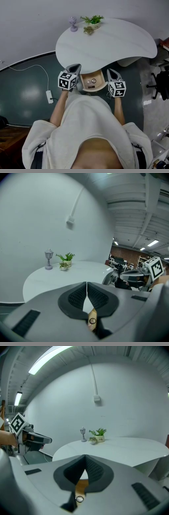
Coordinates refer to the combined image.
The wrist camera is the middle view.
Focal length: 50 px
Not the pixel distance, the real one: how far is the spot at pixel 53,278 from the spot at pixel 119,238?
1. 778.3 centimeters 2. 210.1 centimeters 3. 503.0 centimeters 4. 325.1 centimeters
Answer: 3. 503.0 centimeters
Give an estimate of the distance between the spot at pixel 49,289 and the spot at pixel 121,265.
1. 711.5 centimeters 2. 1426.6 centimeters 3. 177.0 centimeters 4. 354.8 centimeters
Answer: 3. 177.0 centimeters
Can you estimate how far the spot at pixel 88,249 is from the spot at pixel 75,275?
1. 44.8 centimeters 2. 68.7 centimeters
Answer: 2. 68.7 centimeters
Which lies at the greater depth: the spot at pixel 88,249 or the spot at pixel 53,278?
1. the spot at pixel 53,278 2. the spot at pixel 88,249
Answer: 2. the spot at pixel 88,249
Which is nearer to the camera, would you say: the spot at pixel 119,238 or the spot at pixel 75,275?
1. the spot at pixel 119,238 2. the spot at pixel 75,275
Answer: 2. the spot at pixel 75,275
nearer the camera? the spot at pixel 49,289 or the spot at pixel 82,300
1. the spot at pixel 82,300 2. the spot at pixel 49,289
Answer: 1. the spot at pixel 82,300
